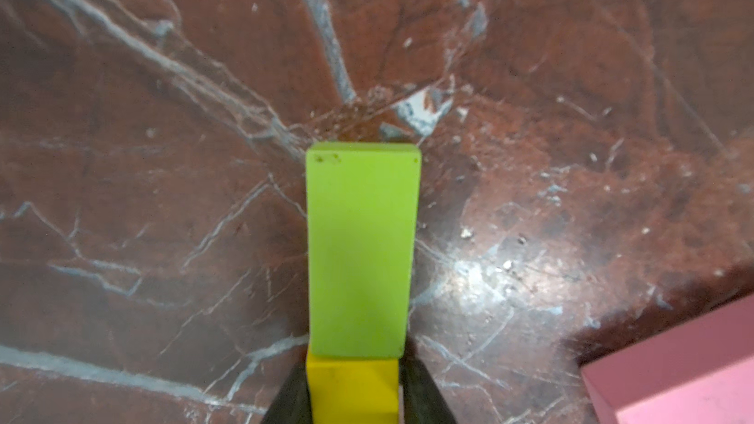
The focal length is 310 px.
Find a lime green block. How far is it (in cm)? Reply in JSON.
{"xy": [362, 177], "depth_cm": 6.5}
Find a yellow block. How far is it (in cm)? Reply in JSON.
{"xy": [353, 388], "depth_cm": 8.2}
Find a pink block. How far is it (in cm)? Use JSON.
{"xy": [701, 388], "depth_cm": 8.1}
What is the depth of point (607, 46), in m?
0.07
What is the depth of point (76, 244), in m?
0.08
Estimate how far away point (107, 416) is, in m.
0.10
